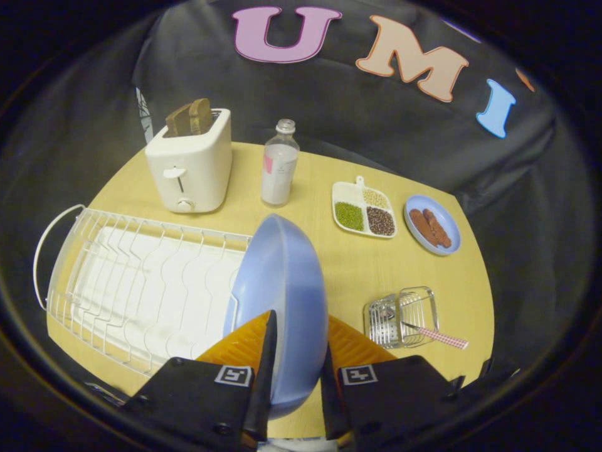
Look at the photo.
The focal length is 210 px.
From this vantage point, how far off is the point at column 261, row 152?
0.546 m
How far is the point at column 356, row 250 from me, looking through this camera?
0.390 m
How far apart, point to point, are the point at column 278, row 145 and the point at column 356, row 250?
0.267 m
